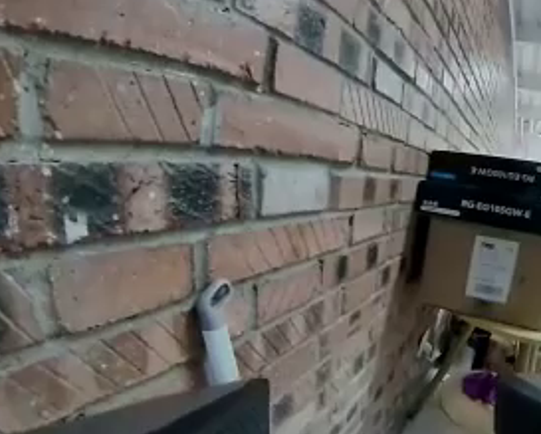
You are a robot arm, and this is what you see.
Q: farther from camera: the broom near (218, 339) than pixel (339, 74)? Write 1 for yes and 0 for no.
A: 0
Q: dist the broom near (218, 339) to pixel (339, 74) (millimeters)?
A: ~322 millimeters.
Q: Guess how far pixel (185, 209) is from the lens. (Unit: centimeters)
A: ~24.8 centimeters.
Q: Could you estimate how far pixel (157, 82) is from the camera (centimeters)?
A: ~21.2 centimeters.
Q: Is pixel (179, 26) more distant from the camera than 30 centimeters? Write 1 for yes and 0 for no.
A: 0
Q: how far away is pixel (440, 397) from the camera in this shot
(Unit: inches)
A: ~32.8 inches.
